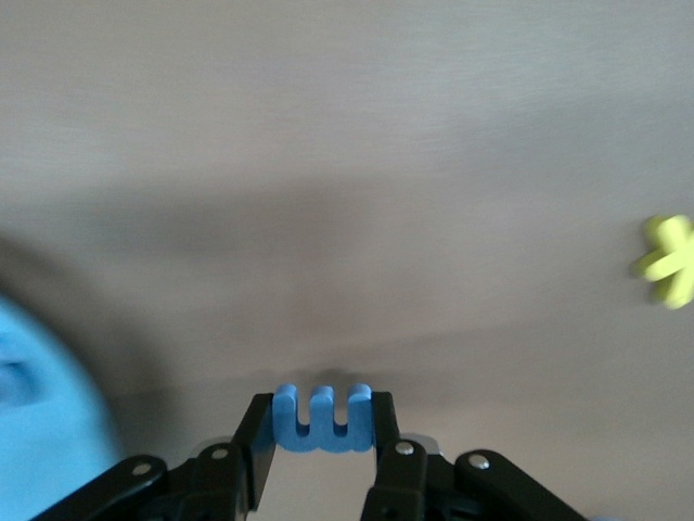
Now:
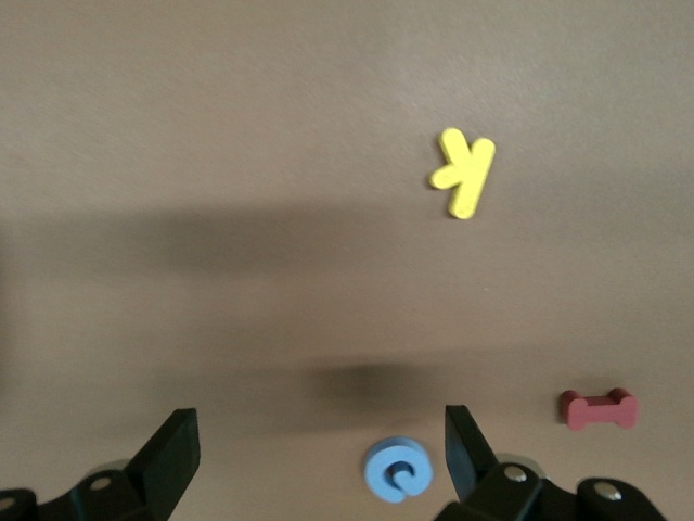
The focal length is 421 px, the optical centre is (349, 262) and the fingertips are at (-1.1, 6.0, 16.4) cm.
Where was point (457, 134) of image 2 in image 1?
[678, 222]
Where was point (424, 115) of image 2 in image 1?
[635, 201]
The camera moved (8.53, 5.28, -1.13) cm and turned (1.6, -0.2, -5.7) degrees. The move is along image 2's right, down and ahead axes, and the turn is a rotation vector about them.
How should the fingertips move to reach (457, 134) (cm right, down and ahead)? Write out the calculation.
In image 1: (678, 222)
Lens distortion: small
With the camera's turn undone = (678, 222) rotated by (-1.6, 0.2, 5.7) degrees = (682, 267)
Parallax in x = 682 - 457 = 225 px
Pixels from centre = 682 - 349 = 333 px
Depth = (focal length * move right - pixels from centre * move ahead) / parallax = (421 * 8.53 - 333 * (-1.13)) / 225 = (3591.13 - (-376.29)) / 225 = 3967.42 / 225 = 17.6 cm
Right of the camera = (x - centre x) * depth / focal length = (457 - 349) * 17.6 / 421 = 4.5 cm
Down from the camera = (y - centre y) * depth / focal length = (134 - 262) * 17.6 / 421 = -5.4 cm
From the fingertips = (right, down, depth) - fingertips = (4.5, -5.4, 17.6) - (-1.1, 6.0, 16.4) = (5.6, -11.4, 1.2) cm
If I closed now, would that point be between the fingertips? no
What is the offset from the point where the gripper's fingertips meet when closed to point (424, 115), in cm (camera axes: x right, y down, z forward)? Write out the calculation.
In image 1: (635, 201)
Lens distortion: small
With the camera's turn undone = (635, 201) rotated by (-1.6, 0.2, 5.7) degrees = (640, 242)
Parallax in x = 640 - 424 = 216 px
Pixels from centre = 640 - 349 = 291 px
Depth = (focal length * move right - pixels from centre * move ahead) / parallax = (421 * 8.53 - 291 * (-1.13)) / 216 = (3591.13 - (-328.83)) / 216 = 3919.96 / 216 = 18.1 cm
Right of the camera = (x - centre x) * depth / focal length = (424 - 349) * 18.1 / 421 = 3.2 cm
Down from the camera = (y - centre y) * depth / focal length = (115 - 262) * 18.1 / 421 = -6.3 cm
From the fingertips = (right, down, depth) - fingertips = (3.2, -6.3, 18.1) - (-1.1, 6.0, 16.4) = (4.3, -12.3, 1.7) cm
If I closed now, would that point be between the fingertips? no
